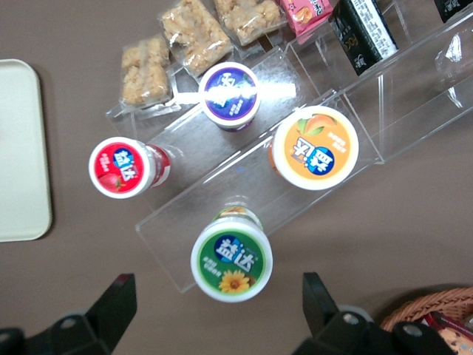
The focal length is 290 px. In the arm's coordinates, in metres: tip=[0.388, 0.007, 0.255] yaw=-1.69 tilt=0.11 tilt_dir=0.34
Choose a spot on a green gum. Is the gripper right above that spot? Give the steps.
Green gum: at (230, 259)
Where the gripper would land: (227, 257)
Gap right in the image ≈ 0.002 m
Gap up in the image ≈ -0.002 m
Image right, in the arm's axes = (cos(yaw), sin(yaw)) = (cos(-1.69), sin(-1.69)) = (-0.119, -0.993)
Image up, in the arm's axes = (-sin(yaw), cos(yaw)) = (0.993, -0.119)
Move = gap right × image right + gap up × image up = 0.002 × (-0.119, -0.993) + (-0.002) × (0.993, -0.119) = (-0.002, -0.002) m
Target = tip + move = (0.388, 0.007) + (-0.002, -0.002) = (0.386, 0.005) m
Length of the move = √((-0.002)² + (-0.002)²) = 0.003 m
Lined up (within 0.02 m)? 0.003 < 0.02, so yes
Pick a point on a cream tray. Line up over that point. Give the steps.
Cream tray: at (21, 151)
Where the gripper would land: (227, 257)
Gap right in the image ≈ -0.331 m
Gap up in the image ≈ 0.093 m
Image right, in the arm's axes = (cos(yaw), sin(yaw)) = (cos(-1.69), sin(-1.69)) = (-0.119, -0.993)
Image up, in the arm's axes = (-sin(yaw), cos(yaw)) = (0.993, -0.119)
Move = gap right × image right + gap up × image up = -0.331 × (-0.119, -0.993) + 0.093 × (0.993, -0.119) = (0.132, 0.318) m
Target = tip + move = (0.388, 0.007) + (0.132, 0.318) = (0.520, 0.325) m
Length of the move = √(0.132² + 0.318²) = 0.344 m
Lined up to begin with (within 0.02 m)? 0.344 ≥ 0.02, so no
